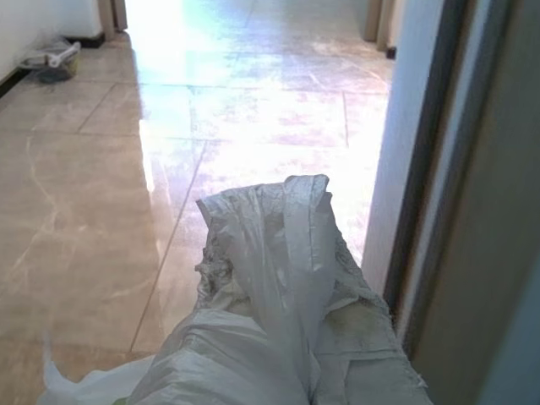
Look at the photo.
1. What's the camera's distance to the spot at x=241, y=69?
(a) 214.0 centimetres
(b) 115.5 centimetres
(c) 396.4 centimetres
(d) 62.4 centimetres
a
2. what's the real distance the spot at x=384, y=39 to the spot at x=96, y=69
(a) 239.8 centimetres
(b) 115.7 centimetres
b
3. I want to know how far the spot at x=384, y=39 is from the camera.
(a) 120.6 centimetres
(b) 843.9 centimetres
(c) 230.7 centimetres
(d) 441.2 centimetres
c
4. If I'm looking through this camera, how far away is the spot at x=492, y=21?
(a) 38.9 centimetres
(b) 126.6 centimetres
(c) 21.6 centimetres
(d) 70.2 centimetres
a
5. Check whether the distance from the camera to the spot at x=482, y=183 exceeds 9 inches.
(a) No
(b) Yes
b
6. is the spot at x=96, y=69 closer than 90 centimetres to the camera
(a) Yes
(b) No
b
